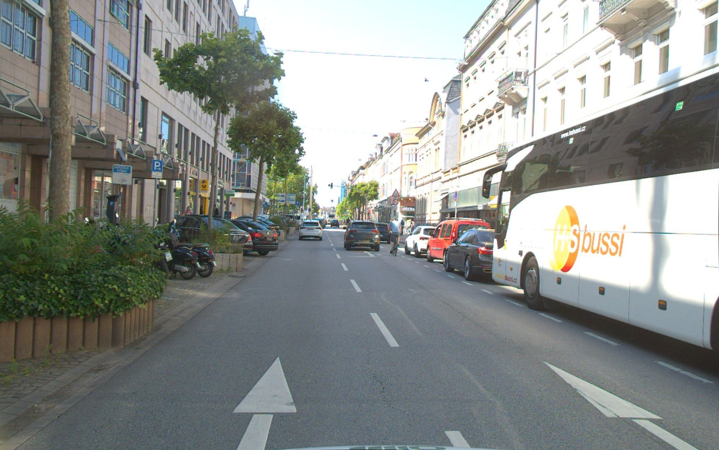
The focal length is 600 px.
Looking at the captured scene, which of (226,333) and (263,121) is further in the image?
(263,121)

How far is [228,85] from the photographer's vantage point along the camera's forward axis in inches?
729

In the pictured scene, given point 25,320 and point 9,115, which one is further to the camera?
point 9,115

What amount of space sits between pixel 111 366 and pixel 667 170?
22.7 feet

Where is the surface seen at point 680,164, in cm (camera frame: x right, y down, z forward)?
(382, -65, 733)

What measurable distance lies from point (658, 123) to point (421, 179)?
66472 millimetres

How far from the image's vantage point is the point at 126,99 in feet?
112

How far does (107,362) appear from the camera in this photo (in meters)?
6.72

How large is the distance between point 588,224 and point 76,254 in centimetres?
744

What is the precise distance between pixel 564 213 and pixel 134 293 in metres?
7.20

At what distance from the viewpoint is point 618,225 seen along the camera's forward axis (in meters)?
8.72

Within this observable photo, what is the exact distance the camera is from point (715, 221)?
6.63 metres

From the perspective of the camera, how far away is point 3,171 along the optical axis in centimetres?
2208

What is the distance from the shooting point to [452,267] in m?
20.5

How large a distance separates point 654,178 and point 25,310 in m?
7.53

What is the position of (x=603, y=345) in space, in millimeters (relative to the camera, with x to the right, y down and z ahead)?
(3269, 1630, 8320)

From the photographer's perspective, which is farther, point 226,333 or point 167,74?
point 167,74

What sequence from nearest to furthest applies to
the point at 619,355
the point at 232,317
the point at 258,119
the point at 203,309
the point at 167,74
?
1. the point at 619,355
2. the point at 232,317
3. the point at 203,309
4. the point at 167,74
5. the point at 258,119

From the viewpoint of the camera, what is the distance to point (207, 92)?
1797cm

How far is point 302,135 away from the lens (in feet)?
102

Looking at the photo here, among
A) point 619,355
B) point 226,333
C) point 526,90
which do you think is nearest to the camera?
point 619,355

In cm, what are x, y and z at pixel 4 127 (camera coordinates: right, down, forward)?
(-1085, -270, 1818)

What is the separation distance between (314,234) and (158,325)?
35.4m
